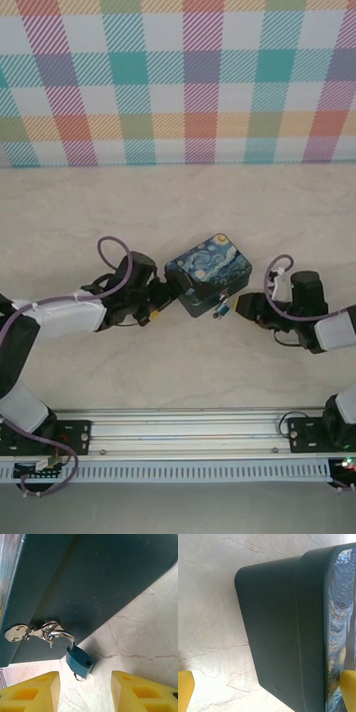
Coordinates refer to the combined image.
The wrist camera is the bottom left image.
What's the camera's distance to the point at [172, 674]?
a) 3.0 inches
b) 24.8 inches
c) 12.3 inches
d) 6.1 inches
a
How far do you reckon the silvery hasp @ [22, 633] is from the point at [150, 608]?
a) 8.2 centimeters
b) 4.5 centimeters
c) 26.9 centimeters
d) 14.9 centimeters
a
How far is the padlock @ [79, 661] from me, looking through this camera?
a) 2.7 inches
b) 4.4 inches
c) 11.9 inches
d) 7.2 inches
b
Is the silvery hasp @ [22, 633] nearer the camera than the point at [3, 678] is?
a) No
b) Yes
b
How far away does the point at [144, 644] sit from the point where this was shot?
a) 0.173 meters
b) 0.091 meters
b
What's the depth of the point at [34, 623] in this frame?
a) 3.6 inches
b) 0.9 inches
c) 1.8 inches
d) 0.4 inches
a
